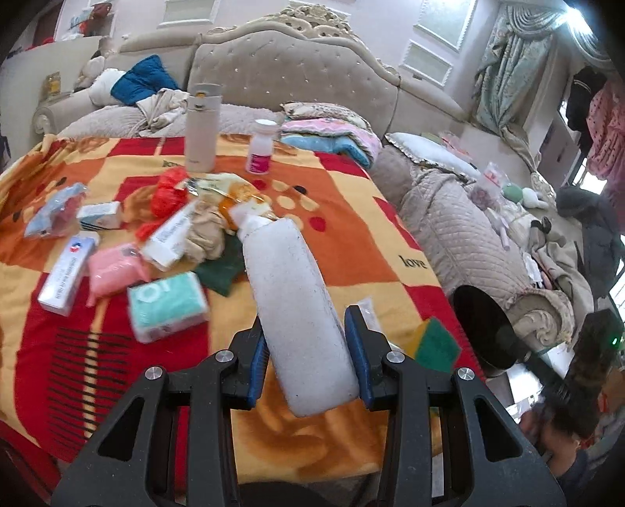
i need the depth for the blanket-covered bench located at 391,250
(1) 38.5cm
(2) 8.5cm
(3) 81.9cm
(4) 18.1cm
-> (1) 38.5cm
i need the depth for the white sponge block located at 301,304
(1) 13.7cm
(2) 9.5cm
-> (2) 9.5cm
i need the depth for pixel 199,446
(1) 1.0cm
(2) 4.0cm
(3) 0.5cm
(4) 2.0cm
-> (2) 4.0cm
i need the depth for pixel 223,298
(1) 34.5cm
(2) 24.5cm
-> (2) 24.5cm
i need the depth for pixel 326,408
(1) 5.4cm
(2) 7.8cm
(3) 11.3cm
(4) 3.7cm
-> (2) 7.8cm
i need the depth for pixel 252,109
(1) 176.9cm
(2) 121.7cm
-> (2) 121.7cm
